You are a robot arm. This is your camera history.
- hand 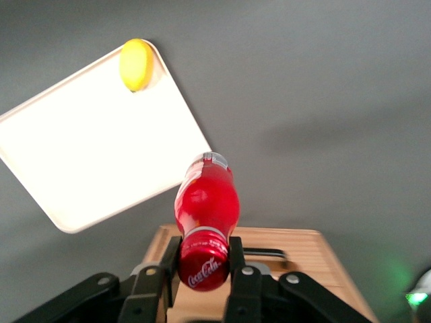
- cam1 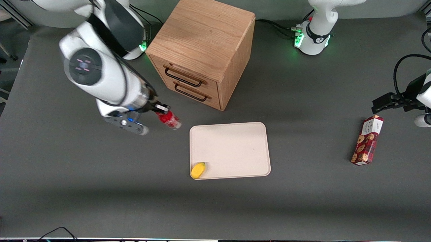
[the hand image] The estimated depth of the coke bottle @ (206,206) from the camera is 16.9 cm.
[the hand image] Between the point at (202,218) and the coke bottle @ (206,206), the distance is 1.0 cm.
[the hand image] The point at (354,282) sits 58.7 cm from the camera.
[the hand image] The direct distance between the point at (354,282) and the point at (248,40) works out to 56.8 cm.
